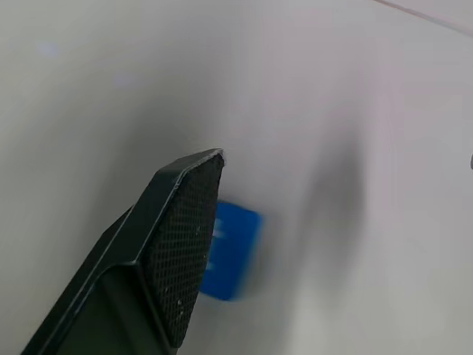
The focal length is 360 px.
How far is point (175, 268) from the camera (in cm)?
6.7
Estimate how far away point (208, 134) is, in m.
0.149
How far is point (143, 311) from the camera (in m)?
0.060
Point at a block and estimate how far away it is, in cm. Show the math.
Location: (231, 260)
Endpoints: (218, 299), (241, 207)
Size in the image = sqrt((241 - 218)^2 + (299 - 207)^2) = 95 px
True size: about 3.2 cm
Depth = focal length * true size / size in the image = 360 * 3.2 / 95 = 12.1 cm
